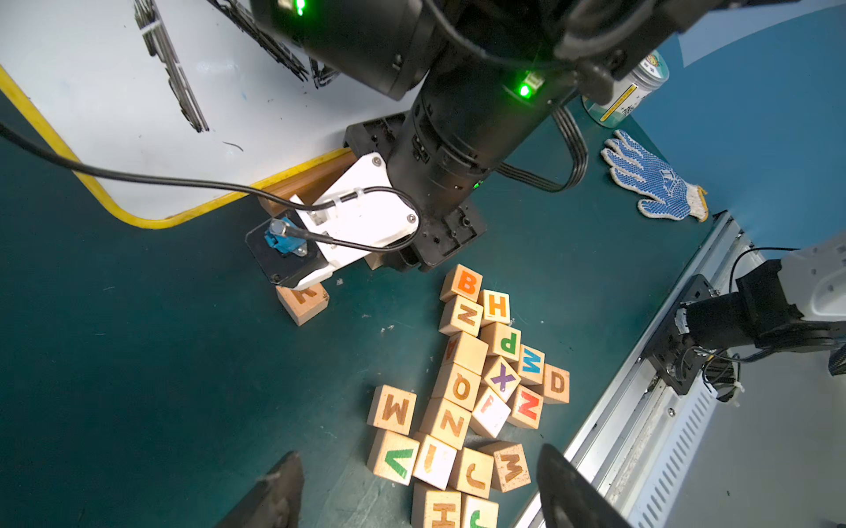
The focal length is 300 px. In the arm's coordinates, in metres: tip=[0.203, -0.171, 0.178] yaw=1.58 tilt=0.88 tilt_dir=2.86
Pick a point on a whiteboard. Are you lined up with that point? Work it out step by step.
Whiteboard: pixel (77, 61)
Spot straight below the gripper: (351, 417)
Offset right in the image ≈ -0.152 m
Offset up in the image ≈ 0.150 m
Image right, in the arm's axes = (cos(yaw), sin(yaw)) = (cos(1.58), sin(1.58)) = (-0.009, 1.000)
Image up, in the arm's axes = (-sin(yaw), cos(yaw)) = (-1.000, -0.009)
Move = offset right * image right + offset up * image up = -0.152 * (-0.009, 1.000) + 0.150 * (-1.000, -0.009) = (-0.149, -0.153) m
Target = tip + move = (0.203, -0.171) + (-0.149, -0.153) = (0.054, -0.324) m
Distance to move = sqrt((-0.149)^2 + (-0.153)^2) = 0.214 m
Lined up (within 0.02 m)? 0.214 >= 0.02, so no
